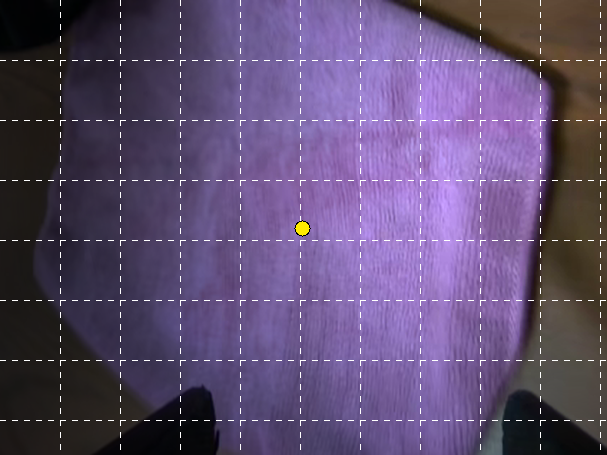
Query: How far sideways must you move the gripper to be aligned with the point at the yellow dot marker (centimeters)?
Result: left: 2.4
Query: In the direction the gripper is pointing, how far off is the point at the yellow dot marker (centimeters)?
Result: 12.3
